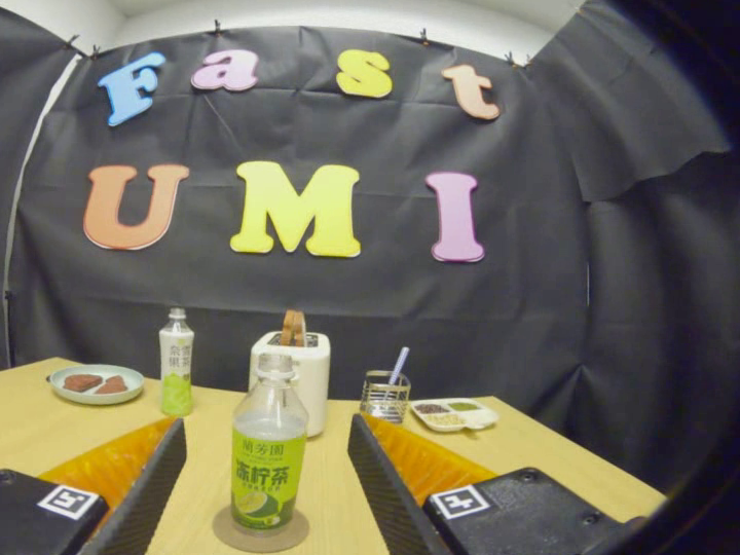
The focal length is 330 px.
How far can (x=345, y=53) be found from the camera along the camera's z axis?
878 mm

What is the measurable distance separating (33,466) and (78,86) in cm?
137.2

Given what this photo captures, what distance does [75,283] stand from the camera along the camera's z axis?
61.5cm

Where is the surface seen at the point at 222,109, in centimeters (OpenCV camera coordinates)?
(-38.8, -57.9, 78.3)

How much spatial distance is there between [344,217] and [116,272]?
617 mm

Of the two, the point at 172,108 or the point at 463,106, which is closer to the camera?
the point at 172,108

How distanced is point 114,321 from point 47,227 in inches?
15.85

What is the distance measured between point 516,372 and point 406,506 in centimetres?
88.5

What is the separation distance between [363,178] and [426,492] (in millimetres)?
858

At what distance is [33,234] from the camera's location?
0.568 metres

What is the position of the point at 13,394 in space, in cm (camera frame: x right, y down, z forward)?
(-64.3, 26.3, 30.0)

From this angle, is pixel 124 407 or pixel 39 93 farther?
pixel 39 93

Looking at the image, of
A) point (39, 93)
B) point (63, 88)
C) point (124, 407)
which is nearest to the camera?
point (124, 407)

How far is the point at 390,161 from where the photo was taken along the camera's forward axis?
874mm

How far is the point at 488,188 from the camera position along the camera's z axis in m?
0.894

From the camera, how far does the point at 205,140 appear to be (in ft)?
2.521

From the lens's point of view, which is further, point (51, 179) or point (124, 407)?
point (51, 179)

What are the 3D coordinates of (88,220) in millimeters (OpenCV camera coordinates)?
(-745, -196, 649)

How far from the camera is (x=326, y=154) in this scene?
84.3 cm

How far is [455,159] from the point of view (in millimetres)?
902

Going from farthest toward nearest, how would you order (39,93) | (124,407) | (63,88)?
(63,88) → (39,93) → (124,407)

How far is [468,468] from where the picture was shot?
96mm

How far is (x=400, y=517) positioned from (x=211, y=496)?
323 mm
